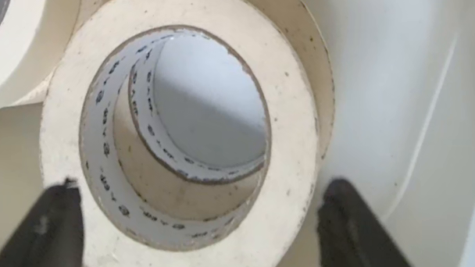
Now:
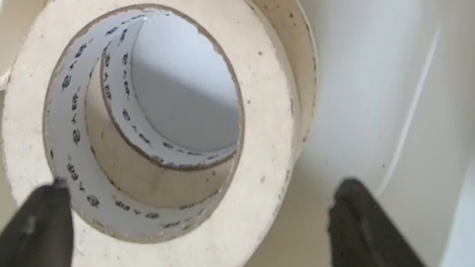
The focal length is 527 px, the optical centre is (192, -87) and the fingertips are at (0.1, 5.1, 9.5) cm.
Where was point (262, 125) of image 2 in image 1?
[287, 141]
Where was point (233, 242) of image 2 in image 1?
[260, 251]
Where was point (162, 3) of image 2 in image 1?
[194, 24]
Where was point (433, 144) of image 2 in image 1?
[444, 163]
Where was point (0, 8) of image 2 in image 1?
[39, 25]
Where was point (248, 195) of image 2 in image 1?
[275, 207]
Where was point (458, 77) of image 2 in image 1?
[470, 100]
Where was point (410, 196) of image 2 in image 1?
[422, 213]
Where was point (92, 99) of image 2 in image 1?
[120, 114]
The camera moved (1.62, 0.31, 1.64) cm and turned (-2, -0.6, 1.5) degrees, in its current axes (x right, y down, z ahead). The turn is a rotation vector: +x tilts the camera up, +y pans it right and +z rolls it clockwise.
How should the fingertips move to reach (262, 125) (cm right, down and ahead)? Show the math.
In image 1: (287, 141)
Lens distortion: small
With the camera's turn undone = (287, 141) rotated by (2, 0.6, -1.5) degrees = (297, 117)
Parallax in x = 297 − 262 = 35 px
Pixels from centre = 297 − 192 = 105 px
Depth = (focal length × move right − pixels from centre × move ahead) / parallax = (527 × 1.62 − 105 × 1.64) / 35 = (853.74 − 172.2) / 35 = 681.54 / 35 = 19.5 cm
Right of the camera ≈ 2.6 cm
Down from the camera ≈ 7.3 cm
Offset = (right, down, depth) − fingertips = (2.6, 7.3, 19.5) − (0.1, 5.1, 9.5) = (2.5, 2.2, 10.0) cm
Would the fingertips close on that exact spot? no
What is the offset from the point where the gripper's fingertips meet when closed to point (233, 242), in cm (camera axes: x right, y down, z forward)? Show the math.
In image 1: (260, 251)
Lens distortion: small
With the camera's turn undone = (260, 251) rotated by (2, 0.6, -1.5) degrees = (273, 224)
Parallax in x = 273 − 233 = 40 px
Pixels from centre = 273 − 192 = 81 px
Depth = (focal length × move right − pixels from centre × move ahead) / parallax = (527 × 1.62 − 81 × 1.64) / 40 = (853.74 − 132.84) / 40 = 720.9 / 40 = 18.0 cm
Right of the camera ≈ 1.4 cm
Down from the camera ≈ 10.5 cm
Offset = (right, down, depth) − fingertips = (1.4, 10.5, 18.0) − (0.1, 5.1, 9.5) = (1.3, 5.4, 8.5) cm
Would the fingertips close on that exact spot? no
